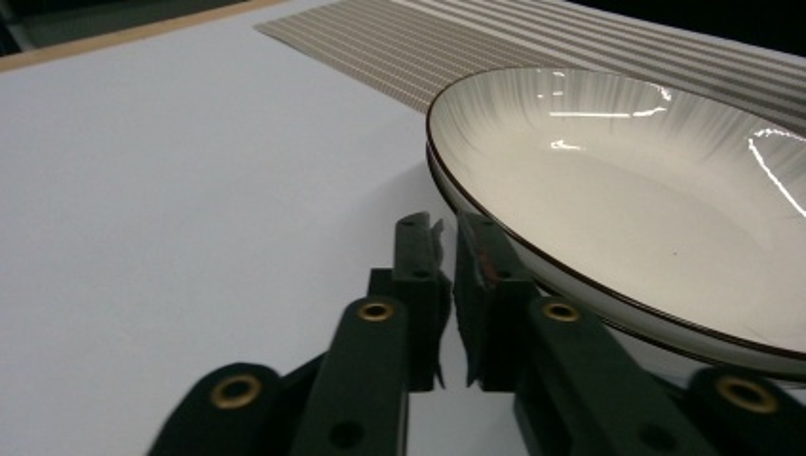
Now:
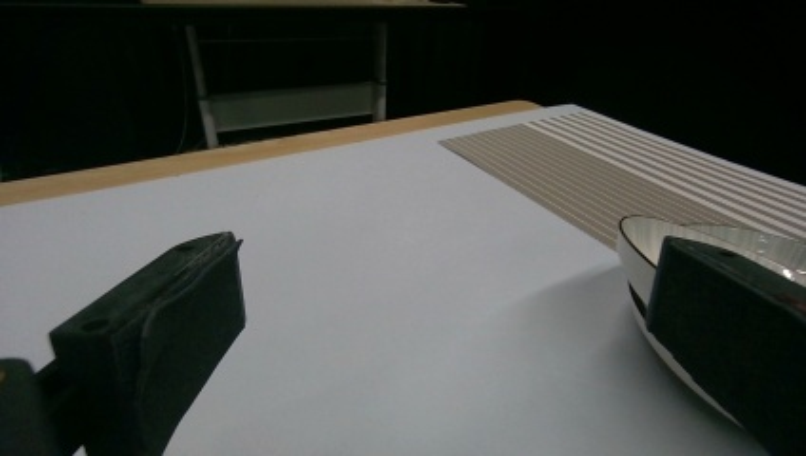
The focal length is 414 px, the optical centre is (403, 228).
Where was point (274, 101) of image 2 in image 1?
[117, 18]
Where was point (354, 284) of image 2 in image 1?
[77, 234]
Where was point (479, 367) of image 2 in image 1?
[236, 321]
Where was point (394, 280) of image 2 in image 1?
[142, 218]
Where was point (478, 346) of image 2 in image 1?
[241, 291]
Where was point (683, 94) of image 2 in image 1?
out of view
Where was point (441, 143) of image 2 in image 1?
[258, 28]
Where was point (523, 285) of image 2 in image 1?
[326, 194]
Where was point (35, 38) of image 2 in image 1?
out of view
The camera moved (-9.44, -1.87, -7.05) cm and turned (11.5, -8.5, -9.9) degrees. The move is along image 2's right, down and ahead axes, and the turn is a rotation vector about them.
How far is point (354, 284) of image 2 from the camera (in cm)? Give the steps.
Match in image 1: (77, 234)
Lens distortion: small
Without the rotation = (77, 234) rotated by (-11.5, 8.5, 9.9) degrees = (161, 267)
Shift in x = 161 - 354 = -193 px
Pixels from centre = 161 - 403 = -242 px
Depth = (focal length · move right - pixels from centre · move ahead) / shift = (414 · (-9.44) - (-242) · (-7.05)) / (-193) = (-3908.16 - 1706.1) / (-193) = -5614.26 / (-193) = 29.1 cm
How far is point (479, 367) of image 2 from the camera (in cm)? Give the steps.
Match in image 1: (236, 321)
Lens distortion: small
Without the rotation = (236, 321) rotated by (-11.5, 8.5, 9.9) degrees = (276, 380)
Shift in x = 276 - 479 = -203 px
Pixels from centre = 276 - 403 = -127 px
Depth = (focal length · move right - pixels from centre · move ahead) / shift = (414 · (-9.44) - (-127) · (-7.05)) / (-203) = (-3908.16 - 895.35) / (-203) = -4803.51 / (-203) = 23.7 cm
